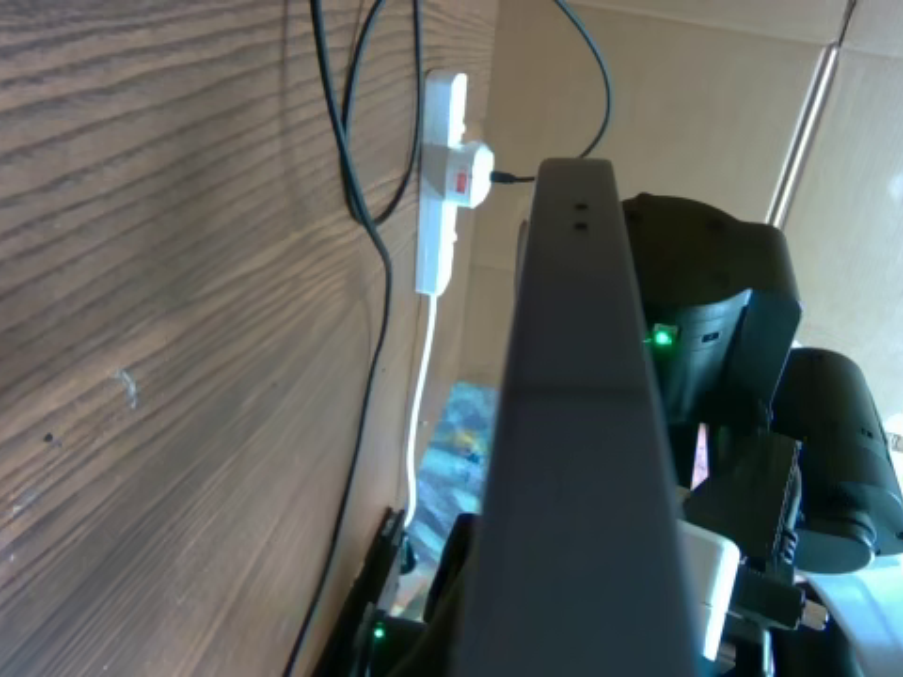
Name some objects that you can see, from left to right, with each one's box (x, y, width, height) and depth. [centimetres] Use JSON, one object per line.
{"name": "white power strip", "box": [404, 71, 91, 456], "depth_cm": 52.9}
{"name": "brown cardboard sheet", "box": [463, 0, 382, 384], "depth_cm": 83.1}

